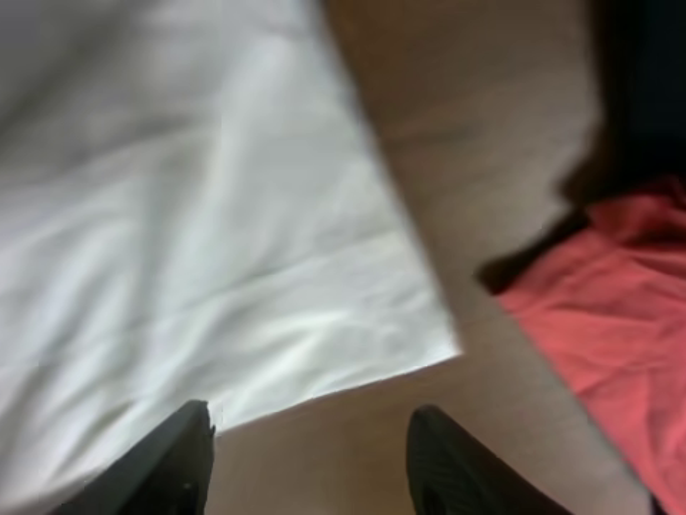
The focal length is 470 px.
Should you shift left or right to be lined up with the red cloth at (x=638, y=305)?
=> right
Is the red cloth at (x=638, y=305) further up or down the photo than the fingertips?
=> up
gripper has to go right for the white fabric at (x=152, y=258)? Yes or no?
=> no
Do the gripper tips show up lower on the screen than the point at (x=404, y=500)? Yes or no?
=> no
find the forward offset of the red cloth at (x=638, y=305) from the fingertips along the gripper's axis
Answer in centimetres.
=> approximately 7.4 cm
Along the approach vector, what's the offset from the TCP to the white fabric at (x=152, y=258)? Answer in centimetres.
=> approximately 9.2 cm
